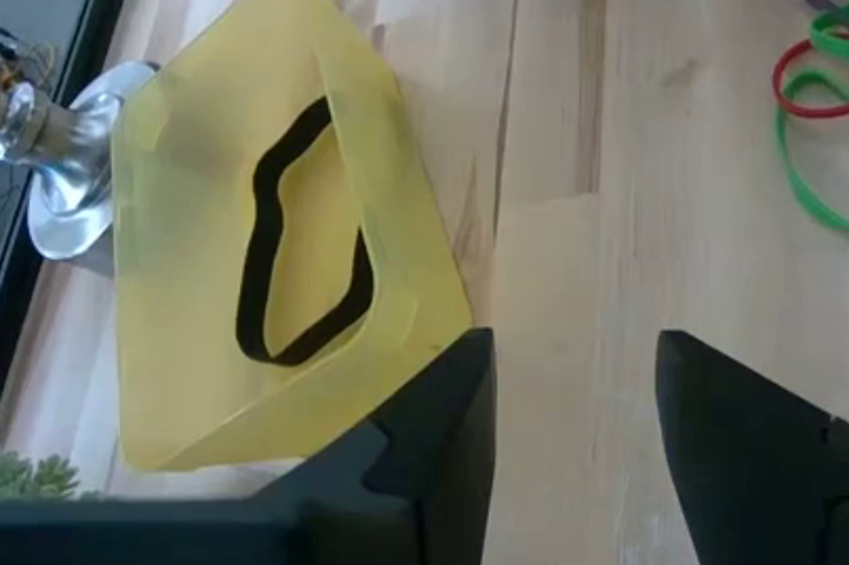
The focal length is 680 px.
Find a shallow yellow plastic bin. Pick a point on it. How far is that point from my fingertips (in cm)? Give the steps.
Where the fingertips would meet: pixel (579, 359), depth ≈ 11.0 cm
Shallow yellow plastic bin: pixel (325, 393), depth ≈ 22.6 cm
Forward = object depth - fingertip depth = 22.6 - 11.0 = 11.6 cm
Right of the fingertips ≈ -7.3 cm
Down from the fingertips ≈ 3.1 cm
Straight-line distance = √(forward² + right² + down²) = √(11.6² + (-7.3)² + 3.1²) = 14.1 cm
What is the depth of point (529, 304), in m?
0.26
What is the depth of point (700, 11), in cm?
25.7
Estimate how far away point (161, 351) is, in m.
0.28
